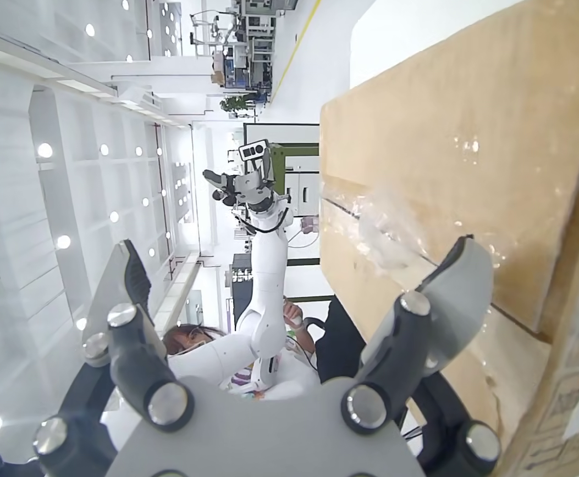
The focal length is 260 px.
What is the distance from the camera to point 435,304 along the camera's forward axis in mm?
79

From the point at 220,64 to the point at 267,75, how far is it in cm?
91.4

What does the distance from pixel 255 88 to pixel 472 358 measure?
5.863 metres

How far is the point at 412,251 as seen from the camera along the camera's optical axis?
0.176 meters

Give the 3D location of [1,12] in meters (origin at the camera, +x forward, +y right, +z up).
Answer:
(2.377, -3.392, 2.664)

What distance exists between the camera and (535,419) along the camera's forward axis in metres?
0.104

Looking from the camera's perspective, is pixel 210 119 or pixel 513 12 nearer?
pixel 513 12

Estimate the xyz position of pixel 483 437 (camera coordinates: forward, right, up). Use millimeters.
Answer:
(64, 48, -49)

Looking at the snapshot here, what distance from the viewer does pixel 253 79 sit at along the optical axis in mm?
4968

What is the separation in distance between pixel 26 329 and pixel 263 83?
5.615m

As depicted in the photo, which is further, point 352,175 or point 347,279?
point 347,279

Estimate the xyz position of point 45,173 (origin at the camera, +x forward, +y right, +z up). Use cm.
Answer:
(357.8, -370.5, 97.1)

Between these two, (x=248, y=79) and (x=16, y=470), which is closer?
(x=16, y=470)

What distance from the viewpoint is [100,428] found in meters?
0.063

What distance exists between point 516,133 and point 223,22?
604.9 cm

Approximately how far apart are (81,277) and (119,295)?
538.3 centimetres

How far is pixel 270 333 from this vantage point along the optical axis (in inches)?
25.83

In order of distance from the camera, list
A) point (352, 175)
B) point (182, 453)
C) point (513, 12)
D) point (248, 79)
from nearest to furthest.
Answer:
point (182, 453)
point (513, 12)
point (352, 175)
point (248, 79)

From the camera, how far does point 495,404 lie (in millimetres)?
117

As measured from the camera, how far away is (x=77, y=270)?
4.123 meters

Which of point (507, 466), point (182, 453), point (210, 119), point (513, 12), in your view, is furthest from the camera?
point (210, 119)

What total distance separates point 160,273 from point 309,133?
560.2cm

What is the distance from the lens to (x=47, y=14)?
9.786 ft
